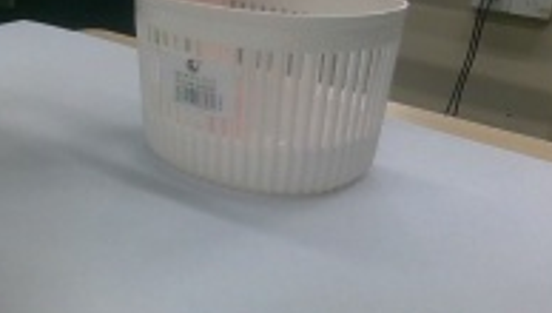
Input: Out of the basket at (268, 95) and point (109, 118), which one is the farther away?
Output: Point (109, 118)
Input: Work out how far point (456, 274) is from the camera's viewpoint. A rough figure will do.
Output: 29 cm
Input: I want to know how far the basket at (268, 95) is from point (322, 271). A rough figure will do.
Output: 9 cm
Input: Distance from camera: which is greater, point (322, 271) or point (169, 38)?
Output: Point (169, 38)
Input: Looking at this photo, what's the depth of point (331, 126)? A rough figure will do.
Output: 33 cm
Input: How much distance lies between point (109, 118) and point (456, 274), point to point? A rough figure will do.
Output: 27 cm
